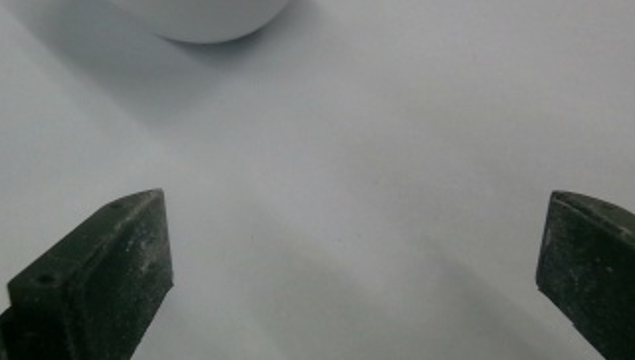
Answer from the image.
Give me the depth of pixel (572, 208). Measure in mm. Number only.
82
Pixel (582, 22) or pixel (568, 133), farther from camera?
pixel (582, 22)
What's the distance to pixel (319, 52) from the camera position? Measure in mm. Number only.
170
